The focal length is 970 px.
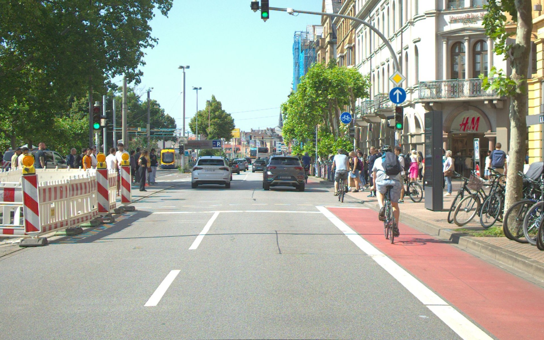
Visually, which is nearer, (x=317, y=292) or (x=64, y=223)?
(x=317, y=292)

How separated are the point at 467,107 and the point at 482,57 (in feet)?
9.25

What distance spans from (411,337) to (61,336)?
2936 mm

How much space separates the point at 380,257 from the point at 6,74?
34.7 metres

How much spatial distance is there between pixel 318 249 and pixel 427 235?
12.2 feet

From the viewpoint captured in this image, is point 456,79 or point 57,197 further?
point 456,79

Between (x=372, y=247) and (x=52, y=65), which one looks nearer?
(x=372, y=247)

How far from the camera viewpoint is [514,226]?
58.4 feet

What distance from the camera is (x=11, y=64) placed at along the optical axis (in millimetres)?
45984

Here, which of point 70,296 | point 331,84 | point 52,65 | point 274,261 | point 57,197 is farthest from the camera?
point 331,84

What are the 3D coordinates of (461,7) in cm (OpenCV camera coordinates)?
(1039, -855, 5258)

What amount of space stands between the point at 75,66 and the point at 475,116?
73.9 feet

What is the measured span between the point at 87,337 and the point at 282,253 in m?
6.91

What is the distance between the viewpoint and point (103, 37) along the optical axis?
148 ft

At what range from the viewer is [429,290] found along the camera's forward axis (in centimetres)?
1100

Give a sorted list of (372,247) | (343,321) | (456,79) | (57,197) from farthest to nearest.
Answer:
1. (456,79)
2. (57,197)
3. (372,247)
4. (343,321)

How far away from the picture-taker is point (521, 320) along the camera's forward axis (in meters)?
9.13

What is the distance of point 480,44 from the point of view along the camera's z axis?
52.1 metres

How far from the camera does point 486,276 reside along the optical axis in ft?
41.2

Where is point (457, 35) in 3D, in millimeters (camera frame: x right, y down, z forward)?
(10126, -7028, 52566)

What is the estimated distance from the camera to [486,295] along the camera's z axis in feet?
35.2

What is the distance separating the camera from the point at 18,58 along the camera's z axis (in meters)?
46.1

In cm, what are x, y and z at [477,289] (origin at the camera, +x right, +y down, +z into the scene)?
(240, 142, 1120)
